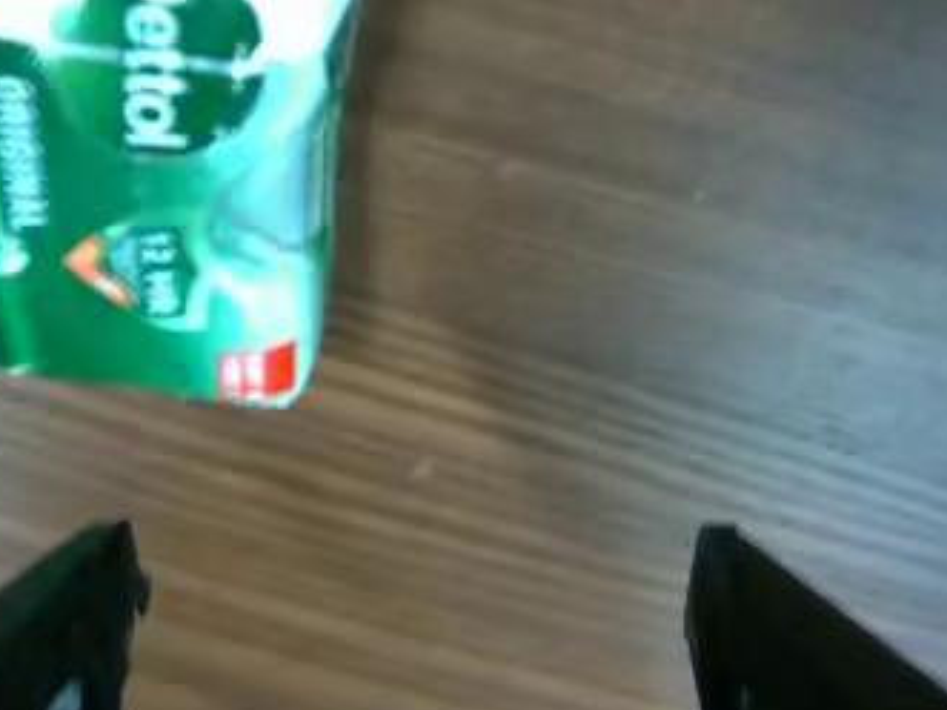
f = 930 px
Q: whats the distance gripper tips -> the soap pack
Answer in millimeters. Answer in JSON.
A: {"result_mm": 63}
